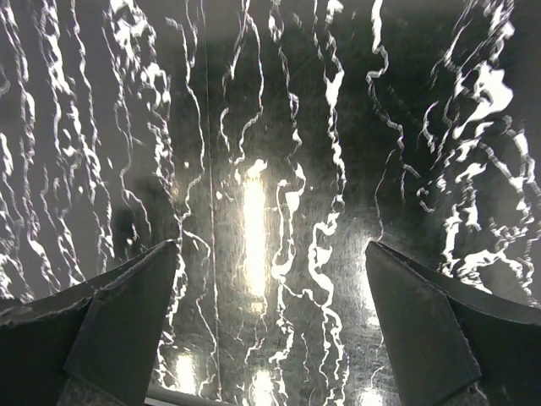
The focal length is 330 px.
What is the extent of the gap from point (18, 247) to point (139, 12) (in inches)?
14.16

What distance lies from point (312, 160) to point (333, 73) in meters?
0.079

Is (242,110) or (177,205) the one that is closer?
(242,110)

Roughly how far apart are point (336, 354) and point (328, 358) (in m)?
0.010

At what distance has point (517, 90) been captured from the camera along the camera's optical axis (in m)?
0.255

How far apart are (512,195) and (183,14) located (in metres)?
0.342

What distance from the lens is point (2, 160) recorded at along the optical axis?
1.431ft

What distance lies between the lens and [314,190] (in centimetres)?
31.8

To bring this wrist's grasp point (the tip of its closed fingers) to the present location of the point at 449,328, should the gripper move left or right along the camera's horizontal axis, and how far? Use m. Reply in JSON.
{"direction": "right", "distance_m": 0.044}

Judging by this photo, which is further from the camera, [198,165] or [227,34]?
[198,165]

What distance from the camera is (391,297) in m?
0.118

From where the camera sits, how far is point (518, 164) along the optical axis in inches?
10.39

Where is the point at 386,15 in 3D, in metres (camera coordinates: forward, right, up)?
(0.272, 0.094, 0.158)

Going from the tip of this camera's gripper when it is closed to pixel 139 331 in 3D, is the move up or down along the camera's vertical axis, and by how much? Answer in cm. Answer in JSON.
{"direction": "down", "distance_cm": 2.2}

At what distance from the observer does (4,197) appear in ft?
1.469

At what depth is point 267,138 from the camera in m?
0.322

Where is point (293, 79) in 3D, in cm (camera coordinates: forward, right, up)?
(30.4, 1.8, 11.7)

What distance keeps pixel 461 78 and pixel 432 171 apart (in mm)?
77

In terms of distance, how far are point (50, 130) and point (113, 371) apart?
41.1 centimetres

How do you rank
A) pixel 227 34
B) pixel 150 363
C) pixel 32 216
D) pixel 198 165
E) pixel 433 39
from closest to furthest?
pixel 150 363
pixel 433 39
pixel 227 34
pixel 198 165
pixel 32 216

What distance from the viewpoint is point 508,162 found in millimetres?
266

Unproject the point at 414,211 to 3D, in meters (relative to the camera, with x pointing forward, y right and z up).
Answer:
(0.295, 0.126, -0.005)

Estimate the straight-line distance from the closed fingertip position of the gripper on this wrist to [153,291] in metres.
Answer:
0.052

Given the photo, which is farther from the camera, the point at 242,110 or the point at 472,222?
the point at 242,110

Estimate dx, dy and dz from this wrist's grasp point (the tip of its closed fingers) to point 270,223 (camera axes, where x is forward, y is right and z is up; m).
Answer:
(0.189, -0.001, 0.002)

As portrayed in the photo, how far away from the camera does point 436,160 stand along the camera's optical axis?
0.281m

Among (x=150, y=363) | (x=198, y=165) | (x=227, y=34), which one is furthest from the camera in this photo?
(x=198, y=165)
